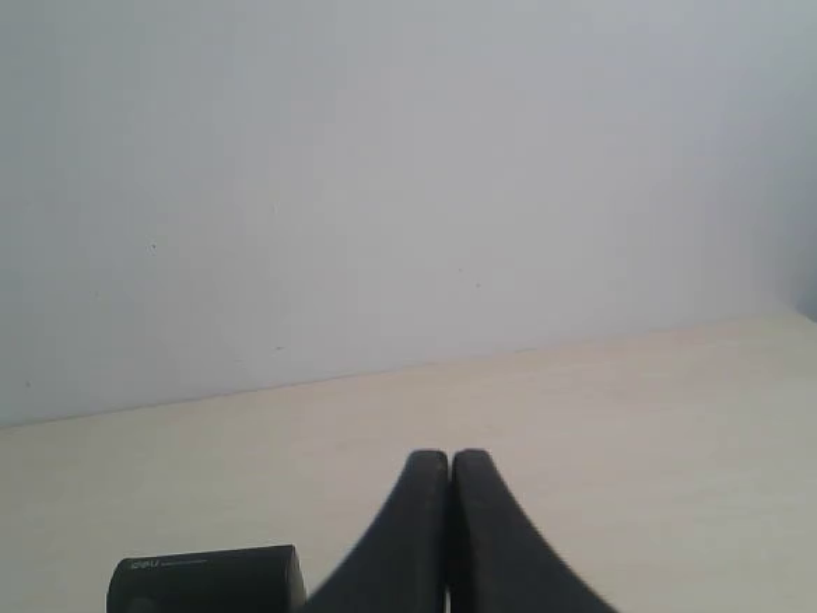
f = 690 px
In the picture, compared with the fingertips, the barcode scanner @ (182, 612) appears lower.
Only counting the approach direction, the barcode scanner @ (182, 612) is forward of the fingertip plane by 18 cm.
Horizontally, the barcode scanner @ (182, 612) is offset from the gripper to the left.
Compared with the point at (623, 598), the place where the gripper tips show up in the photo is higher.
